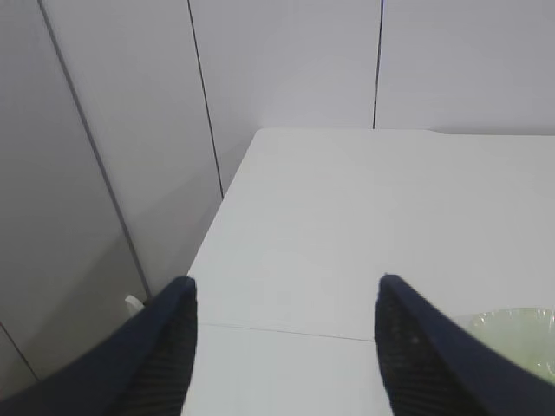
From the surface at (540, 134), how far is the surface at (370, 187)? 457 mm
Compute the depth of the surface at (283, 208) in camera coordinates. 769 mm
What's the as-the-crow-flies distance from the surface at (283, 208) to the surface at (444, 78)? 477 mm
Tell me if the surface at (363, 282) is nearer to the camera than 1000 mm. yes
